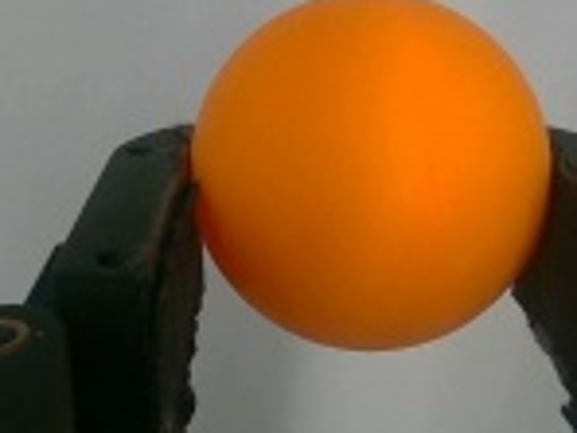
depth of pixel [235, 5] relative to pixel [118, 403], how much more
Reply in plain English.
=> Estimated 14.7 cm.
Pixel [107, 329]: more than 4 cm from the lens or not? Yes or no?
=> yes
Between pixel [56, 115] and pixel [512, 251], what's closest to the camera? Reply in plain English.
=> It's pixel [512, 251].
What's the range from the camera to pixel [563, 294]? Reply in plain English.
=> 8.2 cm from the camera.
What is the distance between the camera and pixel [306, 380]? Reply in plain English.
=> The camera is 21.4 cm from pixel [306, 380].
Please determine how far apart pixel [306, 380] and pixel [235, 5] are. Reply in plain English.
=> Close to 9.7 cm.
